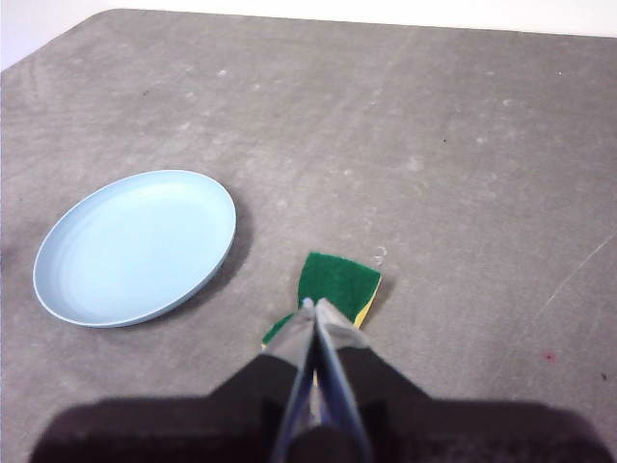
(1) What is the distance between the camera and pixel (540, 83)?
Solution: The camera is 56.8 centimetres from pixel (540, 83).
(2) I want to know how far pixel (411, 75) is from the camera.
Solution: Estimated at 62.1 centimetres.
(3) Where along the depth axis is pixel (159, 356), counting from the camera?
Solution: I'd say 37.4 centimetres.
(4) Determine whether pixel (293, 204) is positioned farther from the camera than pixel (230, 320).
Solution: yes
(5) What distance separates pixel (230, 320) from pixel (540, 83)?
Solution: Just about 49.1 centimetres.
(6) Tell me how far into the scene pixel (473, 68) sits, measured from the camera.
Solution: That's 61.3 centimetres.
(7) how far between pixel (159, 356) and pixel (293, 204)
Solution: approx 20.2 centimetres
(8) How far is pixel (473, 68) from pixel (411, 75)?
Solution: ~8.7 centimetres
